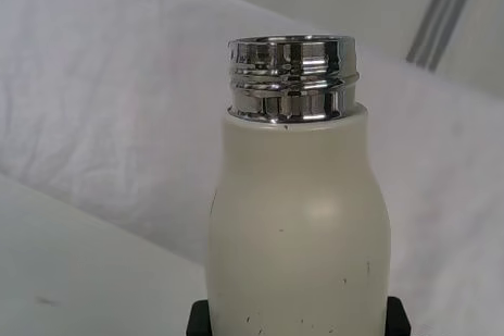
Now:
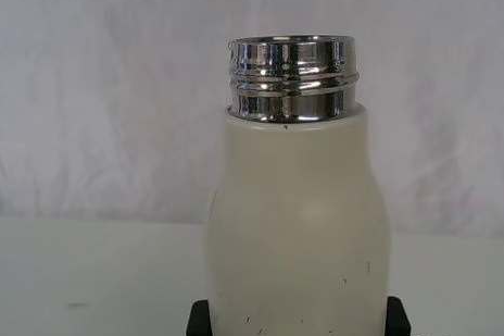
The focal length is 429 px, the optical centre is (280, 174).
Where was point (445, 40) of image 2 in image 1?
[465, 183]
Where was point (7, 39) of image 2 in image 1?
[72, 11]
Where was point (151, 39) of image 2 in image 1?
[208, 71]
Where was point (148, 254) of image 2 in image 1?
[127, 270]
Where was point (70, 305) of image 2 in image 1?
[40, 297]
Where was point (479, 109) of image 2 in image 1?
[470, 252]
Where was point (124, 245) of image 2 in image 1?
[106, 250]
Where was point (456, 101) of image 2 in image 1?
[454, 237]
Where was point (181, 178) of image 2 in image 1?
[179, 203]
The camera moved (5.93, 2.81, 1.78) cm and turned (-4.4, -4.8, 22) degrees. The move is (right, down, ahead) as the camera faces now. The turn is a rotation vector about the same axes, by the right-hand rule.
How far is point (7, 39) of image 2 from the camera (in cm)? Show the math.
Same point in image 1: (72, 11)
Lens distortion: small
Corrected for the turn = (72, 11) rotated by (4.4, 4.8, -22) degrees = (59, 64)
Disparity in x = 59 - 7 = 52 px
Pixels from centre = 59 - 280 = -221 px
Depth = (focal length × move right - pixels from centre × move ahead) / disparity = (429 × 5.93 - (-221) × 1.78) / 52 = (2543.97 - (-393.38)) / 52 = 2937.35 / 52 = 56.5 cm
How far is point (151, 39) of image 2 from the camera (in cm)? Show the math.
Same point in image 1: (208, 71)
Lens distortion: small
Corrected for the turn = (208, 71) rotated by (4.4, 4.8, -22) degrees = (203, 66)
Disparity in x = 203 - 151 = 52 px
Pixels from centre = 203 - 280 = -77 px
Depth = (focal length × move right - pixels from centre × move ahead) / disparity = (429 × 5.93 - (-77) × 1.78) / 52 = (2543.97 - (-137.06)) / 52 = 2681.03 / 52 = 51.6 cm
